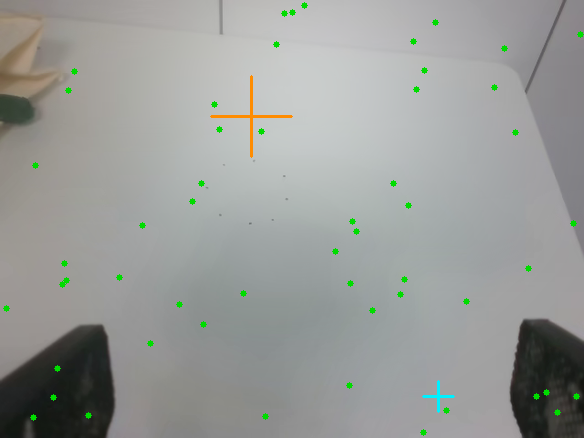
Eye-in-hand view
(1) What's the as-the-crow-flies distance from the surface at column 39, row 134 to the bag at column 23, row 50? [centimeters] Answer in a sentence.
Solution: As the crow flies, the surface at column 39, row 134 to the bag at column 23, row 50 is 12.6 centimetres.
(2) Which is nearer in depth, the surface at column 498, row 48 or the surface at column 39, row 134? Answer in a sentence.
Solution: Comparing the surface at column 498, row 48 and the surface at column 39, row 134, the smaller distance from the camera belongs to the surface at column 39, row 134.
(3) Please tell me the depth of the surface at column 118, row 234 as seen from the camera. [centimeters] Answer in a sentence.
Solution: In this image, the depth of the surface at column 118, row 234 is roughly 46.6 centimetres.
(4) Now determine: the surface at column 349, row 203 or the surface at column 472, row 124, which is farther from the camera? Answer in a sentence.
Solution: Depth comparison of the surface at column 349, row 203 and the surface at column 472, row 124: the farther is the surface at column 472, row 124.
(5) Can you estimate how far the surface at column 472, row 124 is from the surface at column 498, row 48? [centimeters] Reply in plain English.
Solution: Straight-line distance, the surface at column 498, row 48 to the surface at column 472, row 124: 14.3 centimetres.
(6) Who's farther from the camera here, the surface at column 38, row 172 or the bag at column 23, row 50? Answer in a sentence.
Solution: Of the surface at column 38, row 172 and the bag at column 23, row 50, the one with the larger depth is the bag at column 23, row 50.
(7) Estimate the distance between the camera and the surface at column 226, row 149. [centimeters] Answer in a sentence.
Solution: Looking through the camera, the surface at column 226, row 149 is about 55.0 centimetres away.
